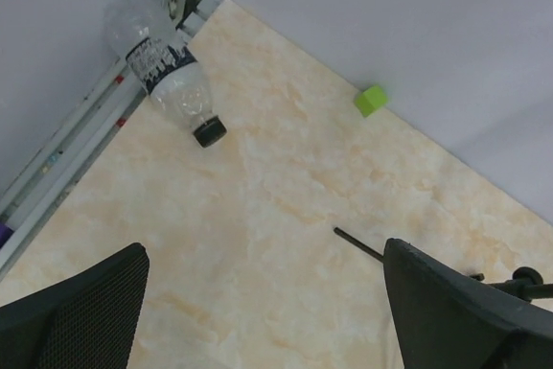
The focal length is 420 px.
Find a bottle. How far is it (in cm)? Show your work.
Pixel: (145, 41)
Edge pixels: (144, 87), (190, 53)
Size in pixels = √((190 - 144)² + (87 - 53)²) = 57 px
True size ≈ 5.5 cm
Depth = focal length · true size / size in pixels = 420 · 5.5 / 57 = 40.5 cm
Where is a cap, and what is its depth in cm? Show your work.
Pixel: (210, 132)
Edge pixels: (197, 140), (222, 123)
Size in pixels = √((222 - 197)² + (140 - 123)²) = 30 px
True size ≈ 3.0 cm
Depth = focal length · true size / size in pixels = 420 · 3.0 / 30 = 42.0 cm
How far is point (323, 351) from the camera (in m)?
0.415
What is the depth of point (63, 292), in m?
0.094
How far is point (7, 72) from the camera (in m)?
0.302
